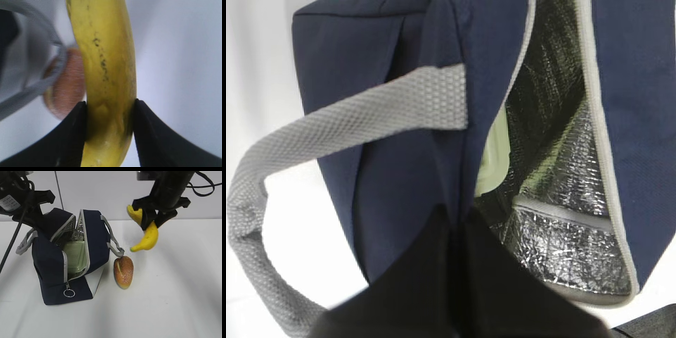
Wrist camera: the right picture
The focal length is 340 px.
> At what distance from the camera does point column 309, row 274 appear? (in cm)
About 28 centimetres
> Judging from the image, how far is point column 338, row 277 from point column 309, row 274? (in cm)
About 2 centimetres
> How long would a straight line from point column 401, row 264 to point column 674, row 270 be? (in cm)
About 35 centimetres
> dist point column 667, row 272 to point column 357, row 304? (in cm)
About 36 centimetres
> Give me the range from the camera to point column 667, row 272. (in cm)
About 33 centimetres
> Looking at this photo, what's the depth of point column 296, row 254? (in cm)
About 27 centimetres
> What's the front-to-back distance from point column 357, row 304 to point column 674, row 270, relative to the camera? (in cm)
About 27 centimetres
